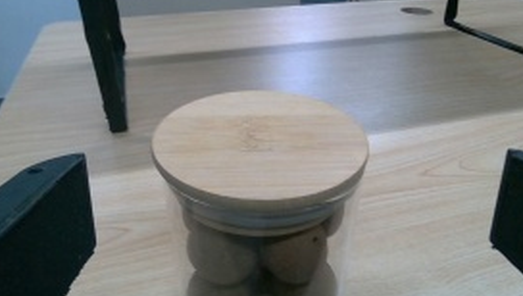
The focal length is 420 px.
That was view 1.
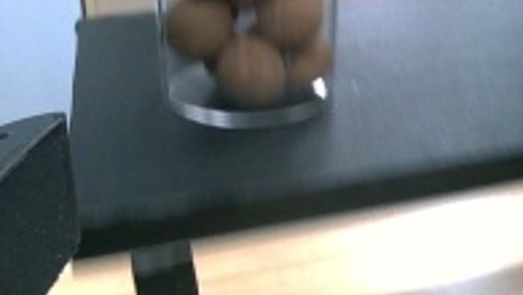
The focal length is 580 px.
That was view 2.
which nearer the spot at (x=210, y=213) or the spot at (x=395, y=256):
The spot at (x=210, y=213).
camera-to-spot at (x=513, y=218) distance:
0.479 metres.
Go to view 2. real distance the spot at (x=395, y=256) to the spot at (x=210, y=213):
0.307 metres.
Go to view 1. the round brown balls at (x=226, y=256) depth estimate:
0.113 metres.
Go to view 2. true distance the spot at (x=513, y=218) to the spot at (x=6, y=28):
1.387 metres.
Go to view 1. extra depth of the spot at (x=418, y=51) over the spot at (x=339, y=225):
0.331 metres.
